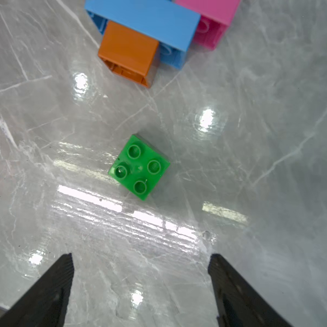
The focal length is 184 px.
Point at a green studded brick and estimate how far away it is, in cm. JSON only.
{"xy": [138, 167], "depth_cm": 12.5}
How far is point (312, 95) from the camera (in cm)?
12.4
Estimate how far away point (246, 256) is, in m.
0.144
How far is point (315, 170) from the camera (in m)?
0.130
